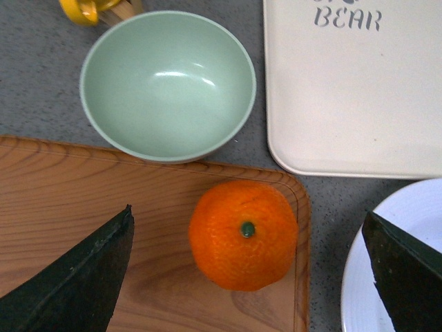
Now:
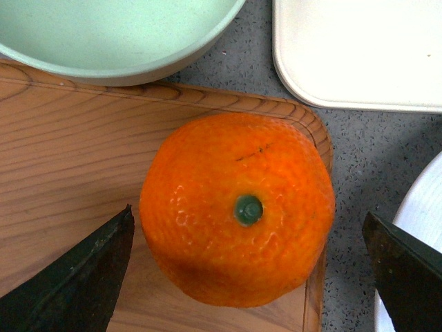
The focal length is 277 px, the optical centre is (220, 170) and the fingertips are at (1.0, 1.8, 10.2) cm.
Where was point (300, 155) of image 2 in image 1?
[274, 202]
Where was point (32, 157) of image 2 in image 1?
[117, 206]
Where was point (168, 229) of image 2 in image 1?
[206, 239]
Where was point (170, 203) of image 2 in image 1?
[207, 225]
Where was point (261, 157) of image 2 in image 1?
[253, 202]
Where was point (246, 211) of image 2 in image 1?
[246, 229]
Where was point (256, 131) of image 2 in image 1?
[251, 189]
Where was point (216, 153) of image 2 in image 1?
[231, 200]
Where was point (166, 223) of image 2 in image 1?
[205, 236]
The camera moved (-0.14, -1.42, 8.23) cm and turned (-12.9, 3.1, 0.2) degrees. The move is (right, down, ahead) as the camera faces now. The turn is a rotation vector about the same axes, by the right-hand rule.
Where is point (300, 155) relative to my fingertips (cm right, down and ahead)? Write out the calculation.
Match in image 1: (274, 202)
Lens distortion: small
With the camera's turn undone = (274, 202) rotated by (12.9, -3.1, -0.2) degrees = (259, 139)
Shift in x = 259 − 300 = -41 px
Pixels from centre = 259 − 220 = 39 px
Depth = (focal length × move right − pixels from centre × move ahead) / shift = (277 × (-0.14) − 39 × 8.23) / (-41) = (-38.78 − 320.97) / (-41) = -359.75 / (-41) = 8.8 cm
Right of the camera = (x − centre x) × depth / focal length = (300 − 220) × 8.8 / 277 = 2.5 cm
Down from the camera = (y − centre y) × depth / focal length = (155 − 170) × 8.8 / 277 = -0.5 cm
From the fingertips = (right, down, depth) − fingertips = (2.5, -0.5, 8.8) − (1.0, 1.8, 10.2) = (1.5, -2.3, -1.4) cm
Between the fingers? no
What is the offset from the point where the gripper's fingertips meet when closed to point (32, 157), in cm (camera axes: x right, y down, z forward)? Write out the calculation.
Match in image 1: (117, 206)
Lens distortion: small
With the camera's turn undone = (117, 206) rotated by (12.9, -3.1, -0.2) degrees = (100, 144)
Shift in x = 100 − 32 = 68 px
Pixels from centre = 100 − 220 = -120 px
Depth = (focal length × move right − pixels from centre × move ahead) / shift = (277 × (-0.14) − (-120) × 8.23) / 68 = (-38.78 − (-987.6)) / 68 = 948.82 / 68 = 14.0 cm
Right of the camera = (x − centre x) × depth / focal length = (32 − 220) × 14.0 / 277 = -9.5 cm
Down from the camera = (y − centre y) × depth / focal length = (157 − 170) × 14.0 / 277 = -0.7 cm
From the fingertips = (right, down, depth) − fingertips = (-9.5, -0.7, 14.0) − (1.0, 1.8, 10.2) = (-10.5, -2.5, 3.8) cm
Between the fingers? no
